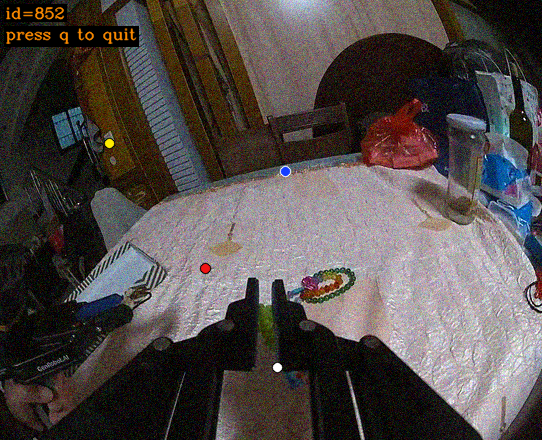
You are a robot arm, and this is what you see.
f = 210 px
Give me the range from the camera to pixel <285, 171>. 63.5 centimeters.
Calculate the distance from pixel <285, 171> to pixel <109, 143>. 126.9 centimeters.
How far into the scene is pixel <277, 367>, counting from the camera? 17.8 centimeters.
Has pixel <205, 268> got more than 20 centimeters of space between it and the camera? Yes.
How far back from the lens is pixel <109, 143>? 104.9 centimeters.
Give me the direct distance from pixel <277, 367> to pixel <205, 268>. 21.9 centimeters.
